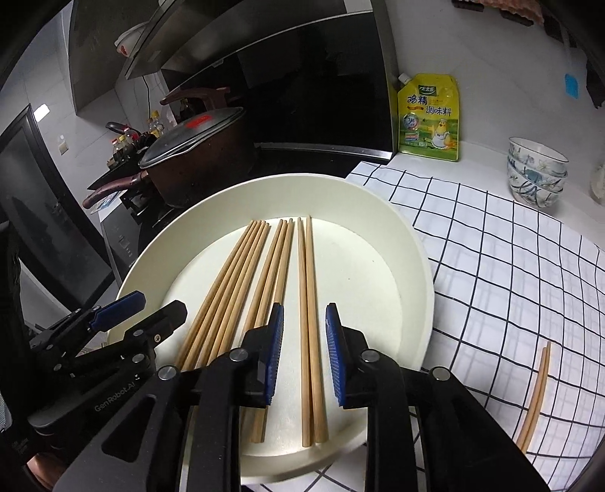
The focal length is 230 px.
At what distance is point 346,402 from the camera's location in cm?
6.6

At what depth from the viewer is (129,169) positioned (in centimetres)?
41.0

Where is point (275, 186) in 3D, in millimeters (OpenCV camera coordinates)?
(-33, -85, 264)

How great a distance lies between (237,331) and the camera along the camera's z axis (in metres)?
0.20

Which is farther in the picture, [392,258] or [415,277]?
[392,258]

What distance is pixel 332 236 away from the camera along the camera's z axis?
25.1 centimetres

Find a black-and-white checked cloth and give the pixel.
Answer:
(510, 246)

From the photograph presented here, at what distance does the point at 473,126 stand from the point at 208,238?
50.3cm

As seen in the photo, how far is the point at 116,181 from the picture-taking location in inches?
11.62

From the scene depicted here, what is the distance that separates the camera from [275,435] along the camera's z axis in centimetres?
13.2

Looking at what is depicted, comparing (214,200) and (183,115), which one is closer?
(214,200)

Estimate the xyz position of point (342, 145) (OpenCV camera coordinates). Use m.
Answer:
(0.084, -0.243, 0.454)

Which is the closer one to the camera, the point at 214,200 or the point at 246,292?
the point at 246,292

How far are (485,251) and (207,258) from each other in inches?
13.51

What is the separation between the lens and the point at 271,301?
21.3 centimetres

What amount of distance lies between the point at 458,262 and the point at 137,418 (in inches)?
11.19

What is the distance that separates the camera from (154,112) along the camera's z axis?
76.3cm

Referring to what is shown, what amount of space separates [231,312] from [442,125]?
45.8 cm
